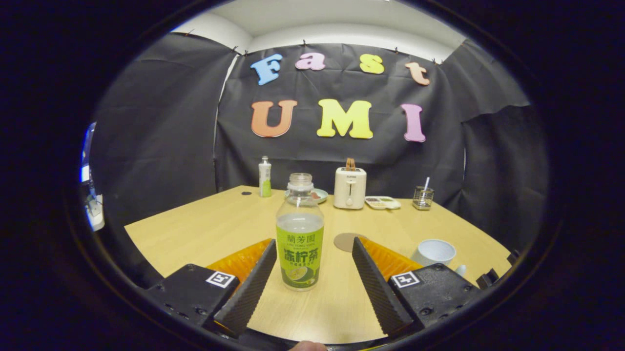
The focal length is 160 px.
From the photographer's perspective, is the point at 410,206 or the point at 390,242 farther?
the point at 410,206

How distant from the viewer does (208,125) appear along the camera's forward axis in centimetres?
77.3

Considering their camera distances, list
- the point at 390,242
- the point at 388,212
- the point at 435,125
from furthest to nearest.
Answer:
the point at 435,125 → the point at 388,212 → the point at 390,242

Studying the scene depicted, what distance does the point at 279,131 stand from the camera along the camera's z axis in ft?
2.896

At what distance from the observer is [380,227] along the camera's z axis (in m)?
0.408

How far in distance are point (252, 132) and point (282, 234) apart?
908 millimetres

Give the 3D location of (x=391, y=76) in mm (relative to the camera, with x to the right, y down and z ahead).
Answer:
(532, -836, 777)

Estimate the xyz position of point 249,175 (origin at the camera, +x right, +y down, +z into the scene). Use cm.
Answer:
(-41.6, -2.1, 90.6)

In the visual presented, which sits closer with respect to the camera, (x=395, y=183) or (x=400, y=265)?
(x=400, y=265)

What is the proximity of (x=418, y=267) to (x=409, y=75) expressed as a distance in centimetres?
132.8

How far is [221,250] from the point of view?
0.241m

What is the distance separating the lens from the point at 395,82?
779 millimetres

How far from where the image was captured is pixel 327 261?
0.837ft

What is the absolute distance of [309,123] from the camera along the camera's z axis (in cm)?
87.5

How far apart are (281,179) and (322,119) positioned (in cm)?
46.9

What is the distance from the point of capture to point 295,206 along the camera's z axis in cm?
16.4

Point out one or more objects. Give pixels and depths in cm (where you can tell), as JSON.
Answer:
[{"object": "small dark disc", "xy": [246, 193], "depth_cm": 73.7}, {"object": "wire holder", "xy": [423, 198]}, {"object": "round brown coaster", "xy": [344, 241], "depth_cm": 33.3}, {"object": "clear bottle", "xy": [300, 233]}, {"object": "wooden table", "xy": [204, 228], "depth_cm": 31.3}, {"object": "white toaster", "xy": [350, 187], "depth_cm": 57.0}]

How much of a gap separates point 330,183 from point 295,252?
733 mm
